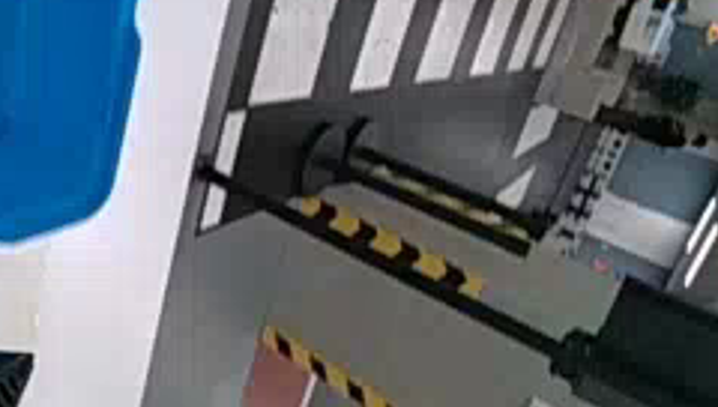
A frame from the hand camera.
closer to viewer pixel (178, 264) vs pixel (629, 118) ... pixel (178, 264)
distance pixel (100, 288) to pixel (629, 118) ... 39.8 feet
distant one of pixel (584, 240), pixel (321, 124) ... pixel (584, 240)
pixel (474, 37) to pixel (584, 240) straight line ... 31.8 feet
pixel (178, 264) distance from pixel (321, 124) ... 2.8 feet
